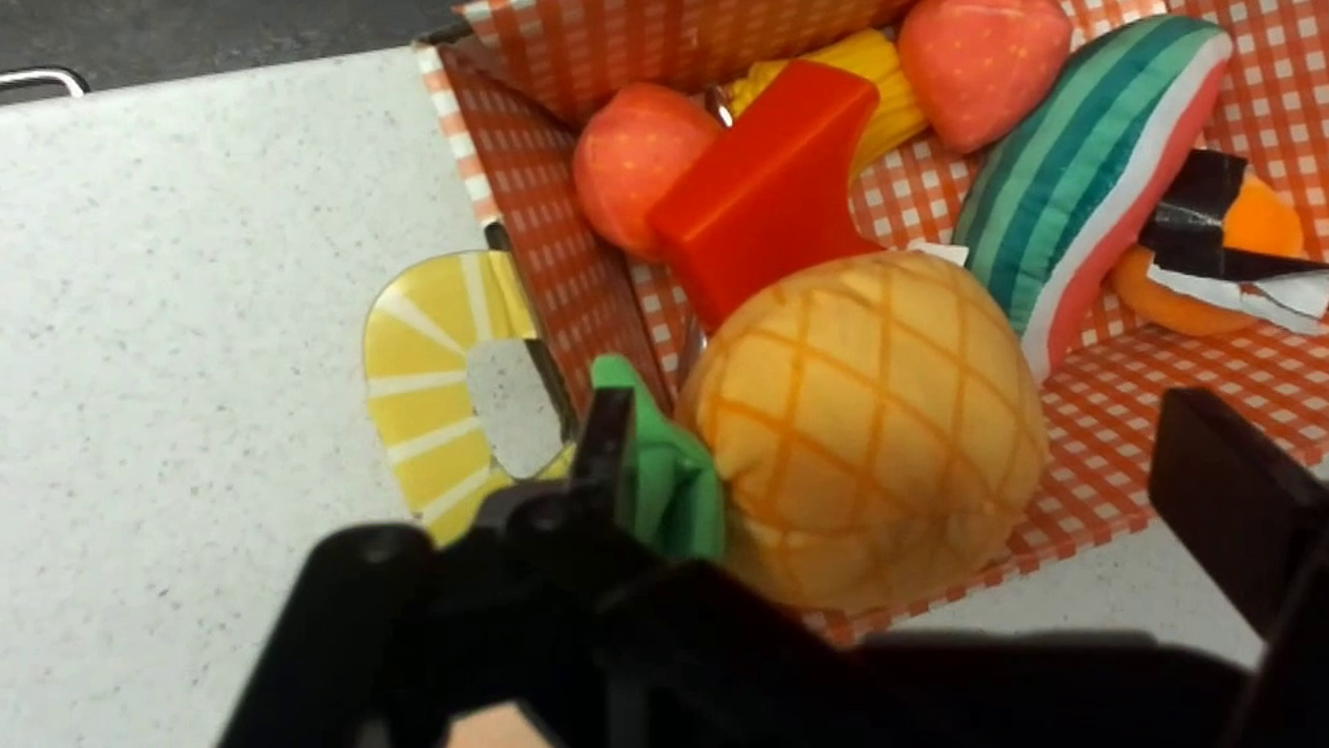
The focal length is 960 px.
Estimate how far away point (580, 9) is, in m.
0.232
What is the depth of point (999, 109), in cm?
29.6
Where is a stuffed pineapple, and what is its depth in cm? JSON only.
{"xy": [873, 423], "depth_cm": 21.2}
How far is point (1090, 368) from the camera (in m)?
0.333
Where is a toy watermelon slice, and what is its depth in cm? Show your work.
Pixel: (1090, 173)
Opposite edges: (1012, 130), (1147, 215)
Size in pixels = sqrt((1147 - 1012)^2 + (215 - 130)^2) = 160 px
Real size: about 4.8 cm
Distance from the camera = focal length * real size / size in pixels = 960 * 4.8 / 160 = 28.8 cm
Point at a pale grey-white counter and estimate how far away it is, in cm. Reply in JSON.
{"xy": [147, 350], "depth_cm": 31.6}
